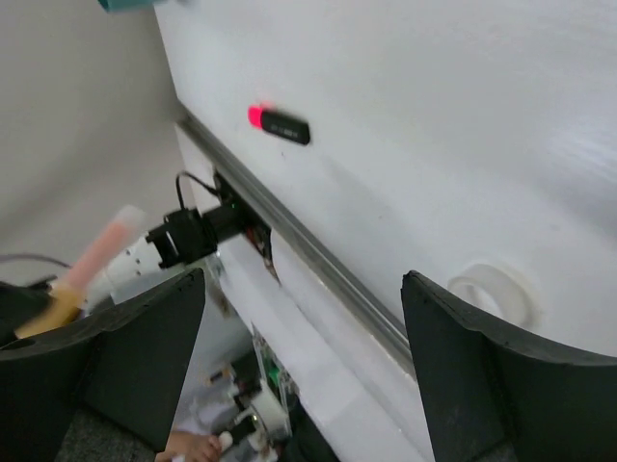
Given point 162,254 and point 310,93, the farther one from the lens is point 162,254.
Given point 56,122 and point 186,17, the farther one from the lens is point 56,122.
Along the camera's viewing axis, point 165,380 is 0.111 m out.
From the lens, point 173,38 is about 0.599 m away.
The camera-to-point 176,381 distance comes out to 0.119 m.
